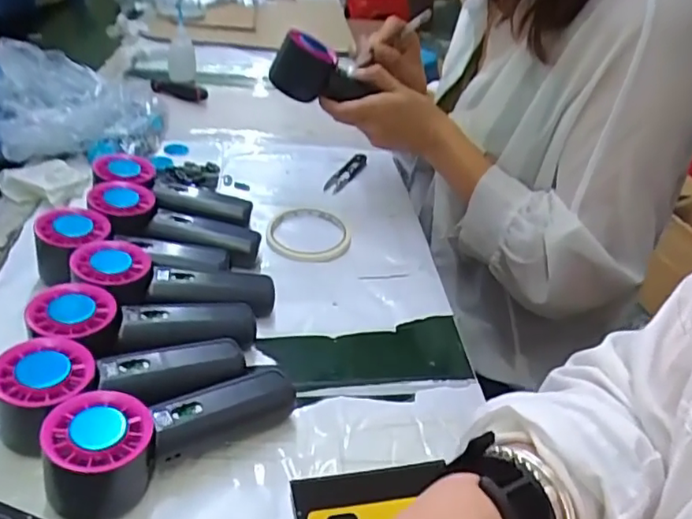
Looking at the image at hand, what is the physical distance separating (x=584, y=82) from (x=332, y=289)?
288 millimetres

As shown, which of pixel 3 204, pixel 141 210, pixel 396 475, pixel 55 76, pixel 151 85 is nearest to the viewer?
pixel 396 475

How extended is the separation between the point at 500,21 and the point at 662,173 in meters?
0.214

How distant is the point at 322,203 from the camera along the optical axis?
2.153 ft

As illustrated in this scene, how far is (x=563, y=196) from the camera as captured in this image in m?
0.547

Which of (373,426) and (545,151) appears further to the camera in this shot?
(545,151)

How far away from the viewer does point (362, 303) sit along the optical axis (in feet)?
1.746

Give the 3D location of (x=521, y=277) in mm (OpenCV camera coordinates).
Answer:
(167, 17, 559)

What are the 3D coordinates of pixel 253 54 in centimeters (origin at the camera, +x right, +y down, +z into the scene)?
(-16.6, -36.7, 105.2)

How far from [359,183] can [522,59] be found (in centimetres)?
23.8

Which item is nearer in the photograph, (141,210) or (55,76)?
(141,210)

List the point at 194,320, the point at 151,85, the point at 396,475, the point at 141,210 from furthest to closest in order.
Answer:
the point at 151,85 > the point at 141,210 > the point at 194,320 > the point at 396,475

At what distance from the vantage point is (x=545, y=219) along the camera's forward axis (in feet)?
1.765

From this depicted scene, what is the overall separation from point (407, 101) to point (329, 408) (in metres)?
0.322

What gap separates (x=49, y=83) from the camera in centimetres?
72.2

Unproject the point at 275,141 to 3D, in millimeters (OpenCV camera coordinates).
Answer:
(-92, -154, 764)

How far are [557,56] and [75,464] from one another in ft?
1.639

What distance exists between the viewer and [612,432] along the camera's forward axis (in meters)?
0.286

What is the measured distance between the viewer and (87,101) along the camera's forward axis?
0.650 metres

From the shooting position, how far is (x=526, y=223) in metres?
0.547

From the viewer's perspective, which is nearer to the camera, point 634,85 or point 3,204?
point 634,85

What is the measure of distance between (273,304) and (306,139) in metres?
0.343

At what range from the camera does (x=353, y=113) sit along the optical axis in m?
0.584
